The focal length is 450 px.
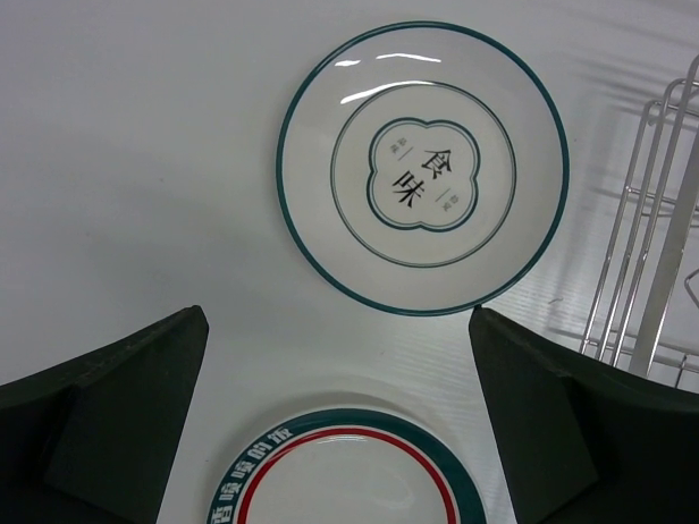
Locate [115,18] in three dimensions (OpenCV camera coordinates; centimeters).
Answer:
(-16.8, -17.5, 31.9)

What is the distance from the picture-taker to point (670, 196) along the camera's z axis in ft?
1.055

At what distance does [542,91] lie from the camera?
30.3cm

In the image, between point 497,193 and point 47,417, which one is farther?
point 497,193

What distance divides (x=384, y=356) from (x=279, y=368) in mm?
76

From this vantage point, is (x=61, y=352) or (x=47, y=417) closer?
(x=47, y=417)

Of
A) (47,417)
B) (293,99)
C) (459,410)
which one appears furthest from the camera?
(459,410)

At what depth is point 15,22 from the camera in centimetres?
31.9

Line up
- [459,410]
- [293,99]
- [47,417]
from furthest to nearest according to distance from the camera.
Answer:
[459,410] > [293,99] > [47,417]

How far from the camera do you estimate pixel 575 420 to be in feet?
0.263

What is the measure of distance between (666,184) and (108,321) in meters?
0.420

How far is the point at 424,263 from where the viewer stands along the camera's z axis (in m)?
0.318

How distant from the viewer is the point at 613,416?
0.068 m

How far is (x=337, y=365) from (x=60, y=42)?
0.306 metres

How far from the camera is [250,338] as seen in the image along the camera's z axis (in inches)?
12.68

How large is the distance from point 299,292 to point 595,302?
8.57 inches

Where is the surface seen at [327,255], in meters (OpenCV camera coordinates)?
(-0.016, -0.004, 0.314)

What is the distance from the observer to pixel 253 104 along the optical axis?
12.58 inches

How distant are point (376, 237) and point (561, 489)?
0.241 m

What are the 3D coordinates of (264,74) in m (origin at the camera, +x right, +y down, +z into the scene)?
(-0.061, -0.135, 0.319)

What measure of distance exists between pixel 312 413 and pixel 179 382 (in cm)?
19.6

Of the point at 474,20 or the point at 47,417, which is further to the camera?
the point at 474,20

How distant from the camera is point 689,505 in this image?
57 millimetres
